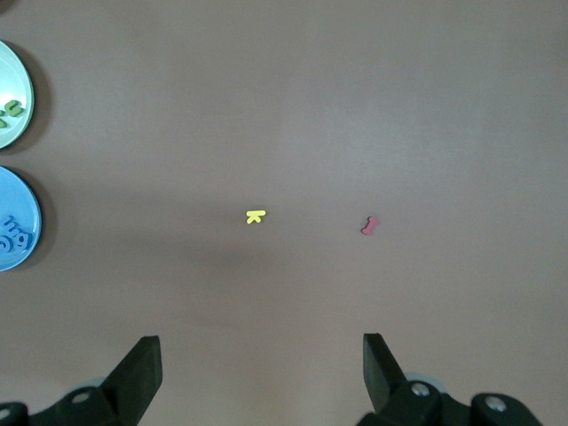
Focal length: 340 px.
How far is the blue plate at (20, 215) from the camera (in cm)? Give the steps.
Actual size ≈ 15.0 cm
Edge pixels: (20, 179), (20, 263)
Size in the image = 263 - 179 = 84 px
Distance = focal length * actual size / size in the image = 340 * 15.0 / 84 = 60.7 cm
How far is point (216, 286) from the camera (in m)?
0.629
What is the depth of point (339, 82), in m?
0.573
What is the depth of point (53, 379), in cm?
67.0
